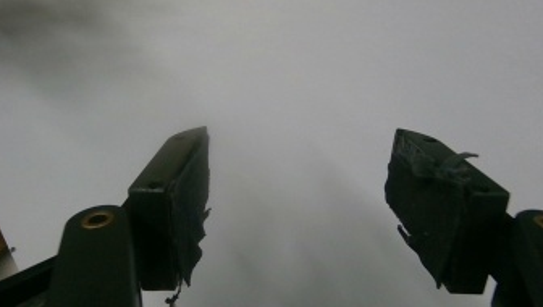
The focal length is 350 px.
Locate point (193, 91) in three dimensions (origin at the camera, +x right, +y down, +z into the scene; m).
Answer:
(-0.051, -0.041, 0.228)

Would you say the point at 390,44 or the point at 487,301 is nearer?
the point at 487,301

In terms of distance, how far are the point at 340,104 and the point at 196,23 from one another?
0.13m

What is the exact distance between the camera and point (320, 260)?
167mm

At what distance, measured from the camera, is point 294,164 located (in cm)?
19.8

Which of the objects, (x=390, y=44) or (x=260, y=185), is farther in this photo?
(x=390, y=44)

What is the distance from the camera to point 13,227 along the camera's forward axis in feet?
0.56

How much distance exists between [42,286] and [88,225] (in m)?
0.01

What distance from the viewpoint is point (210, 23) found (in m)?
0.27

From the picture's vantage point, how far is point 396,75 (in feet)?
0.79

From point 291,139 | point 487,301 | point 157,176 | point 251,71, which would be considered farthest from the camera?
point 251,71

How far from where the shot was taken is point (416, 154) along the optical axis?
0.09 metres

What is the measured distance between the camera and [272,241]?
17.2 cm

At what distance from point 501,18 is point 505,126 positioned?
0.12 metres

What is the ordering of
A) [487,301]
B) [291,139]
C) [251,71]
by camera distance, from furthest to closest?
1. [251,71]
2. [291,139]
3. [487,301]

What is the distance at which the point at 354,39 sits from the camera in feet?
0.86

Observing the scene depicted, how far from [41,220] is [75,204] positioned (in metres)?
0.02

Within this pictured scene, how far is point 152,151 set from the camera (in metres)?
0.20

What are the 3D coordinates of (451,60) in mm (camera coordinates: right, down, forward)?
(129, -67, 251)

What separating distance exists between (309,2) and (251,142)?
0.502 ft

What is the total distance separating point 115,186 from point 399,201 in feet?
0.48

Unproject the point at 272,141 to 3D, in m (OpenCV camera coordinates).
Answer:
(0.000, -0.007, 0.206)

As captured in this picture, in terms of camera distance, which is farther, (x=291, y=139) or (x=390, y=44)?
(x=390, y=44)
